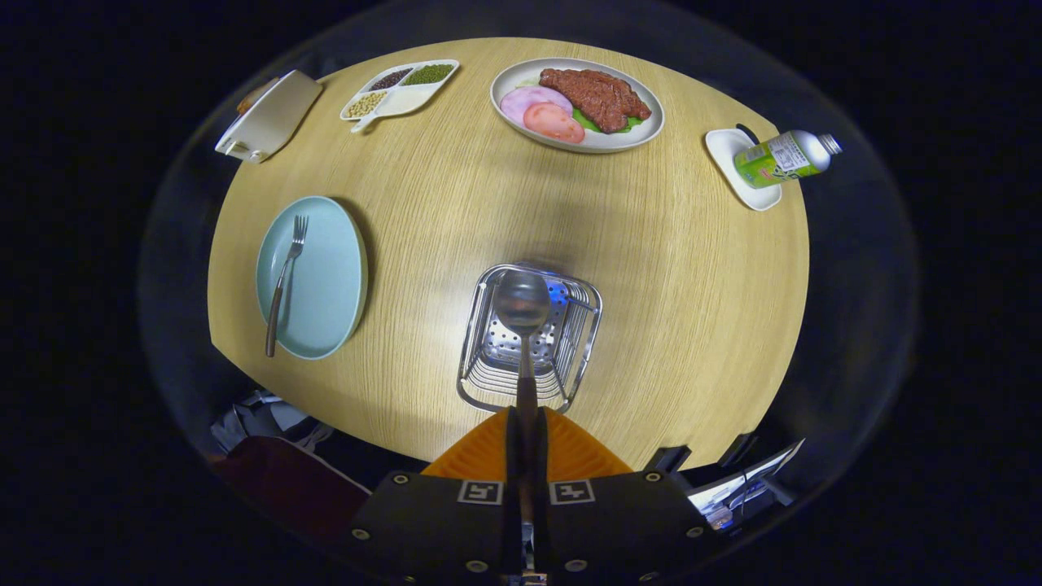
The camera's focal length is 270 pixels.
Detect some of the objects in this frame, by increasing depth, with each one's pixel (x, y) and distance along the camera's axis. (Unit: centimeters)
1. pink round slice: [548, 119]; 21.1 cm
2. light blue plate: [323, 299]; 24.4 cm

